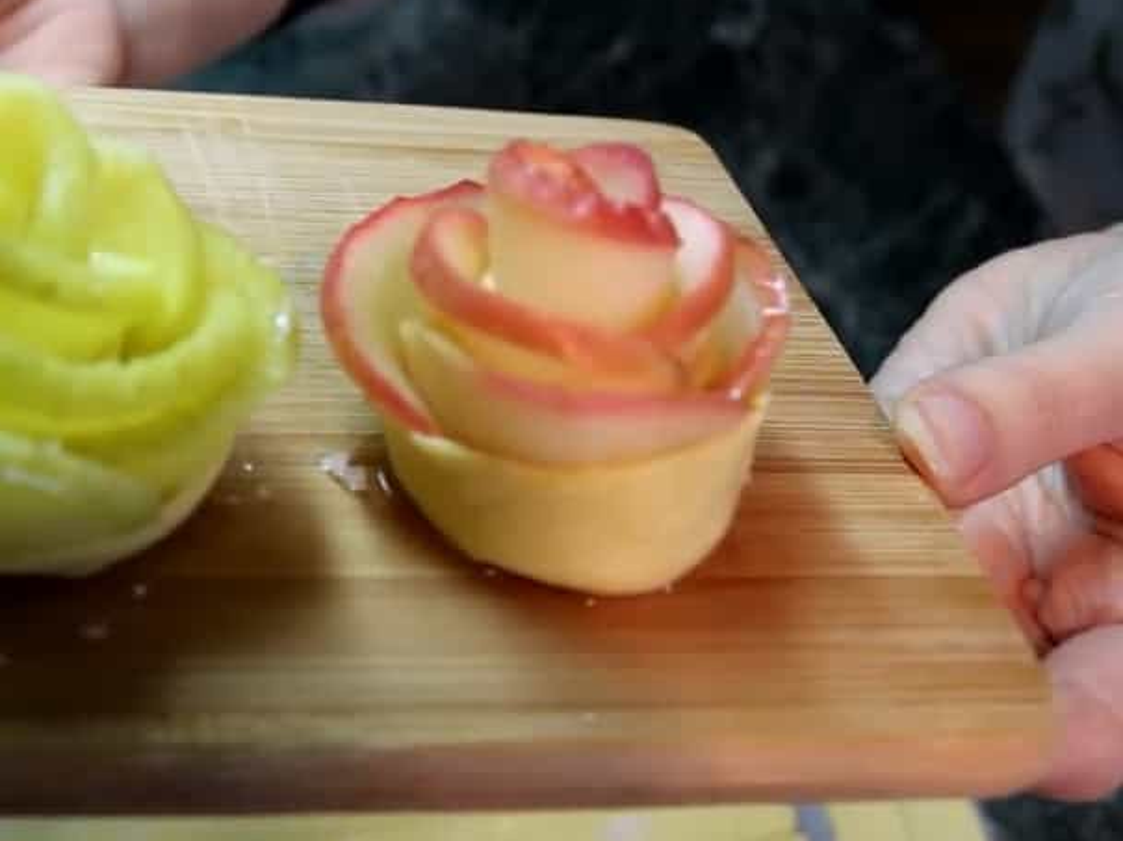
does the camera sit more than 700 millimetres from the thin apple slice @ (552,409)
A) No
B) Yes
A) No

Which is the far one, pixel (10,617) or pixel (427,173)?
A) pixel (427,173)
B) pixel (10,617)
A) pixel (427,173)

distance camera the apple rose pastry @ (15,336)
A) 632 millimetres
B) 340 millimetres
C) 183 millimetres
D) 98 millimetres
B) 340 millimetres

